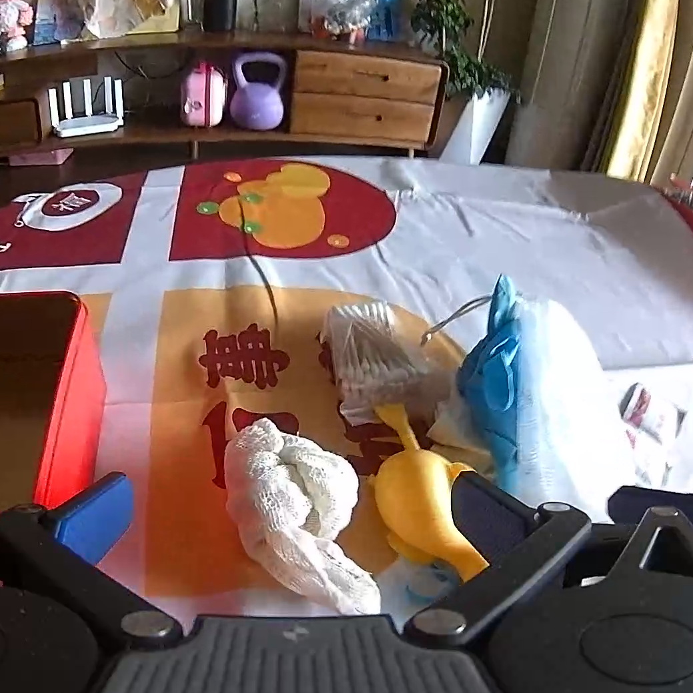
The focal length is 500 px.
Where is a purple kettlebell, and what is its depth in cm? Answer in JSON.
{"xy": [257, 93], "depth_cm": 148.3}
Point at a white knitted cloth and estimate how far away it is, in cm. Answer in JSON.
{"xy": [299, 500], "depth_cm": 19.9}
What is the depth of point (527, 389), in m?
0.238
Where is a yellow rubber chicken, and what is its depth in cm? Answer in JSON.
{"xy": [423, 500], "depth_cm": 21.5}
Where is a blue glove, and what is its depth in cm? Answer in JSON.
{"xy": [493, 380], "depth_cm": 23.8}
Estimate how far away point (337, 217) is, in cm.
46.5
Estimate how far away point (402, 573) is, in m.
0.211
